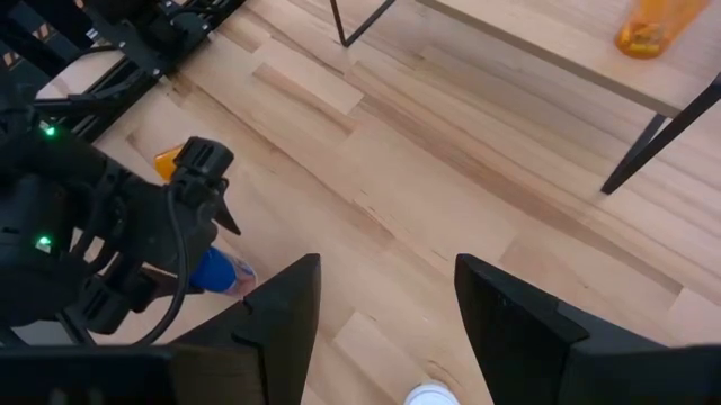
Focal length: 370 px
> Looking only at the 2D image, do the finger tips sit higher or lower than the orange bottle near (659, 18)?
In the 2D image, the finger tips appear lower than the orange bottle near (659, 18).
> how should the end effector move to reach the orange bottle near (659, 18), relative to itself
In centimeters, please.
20.9 centimetres to the right, 9.0 centimetres up and 19.9 centimetres forward in the hand's frame.
